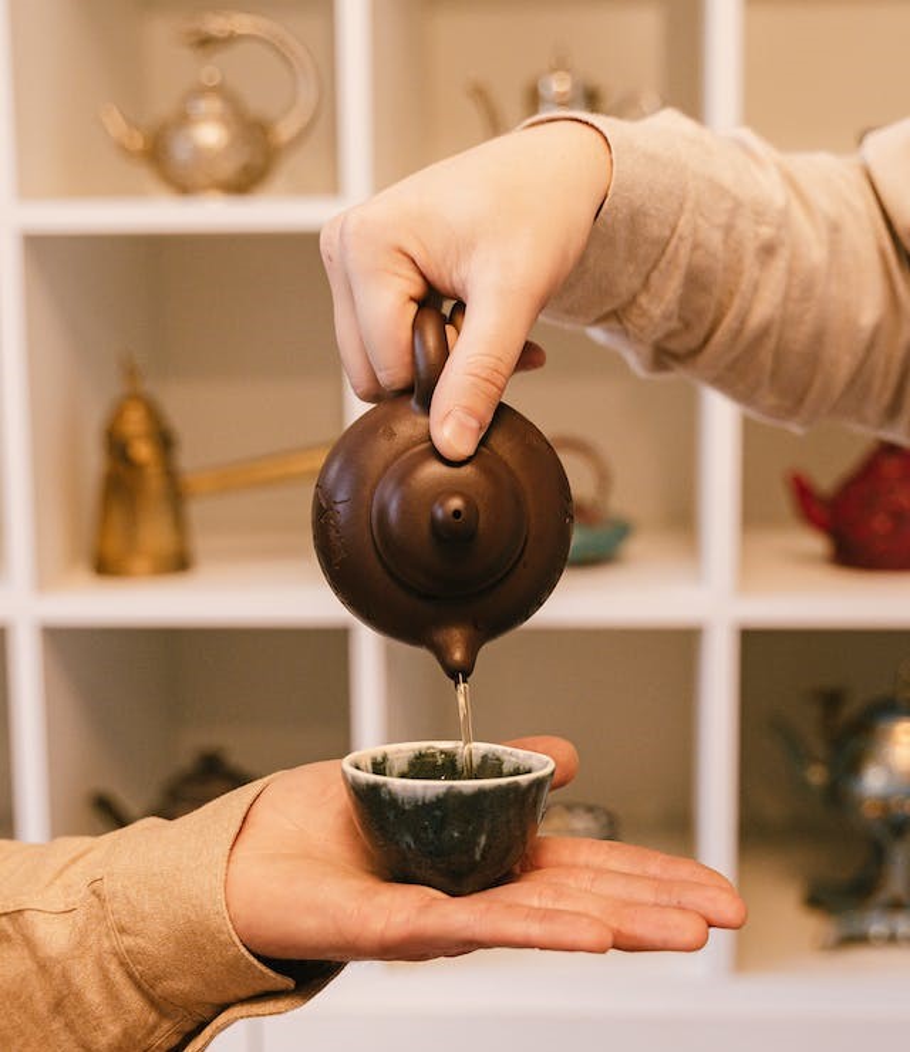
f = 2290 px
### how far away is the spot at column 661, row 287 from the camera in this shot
101.3 cm

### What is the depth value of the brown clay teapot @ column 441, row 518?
85.1 cm

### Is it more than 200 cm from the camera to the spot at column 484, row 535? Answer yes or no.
No

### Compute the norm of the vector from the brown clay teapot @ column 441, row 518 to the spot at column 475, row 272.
11.0 cm

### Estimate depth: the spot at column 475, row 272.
90.2 cm

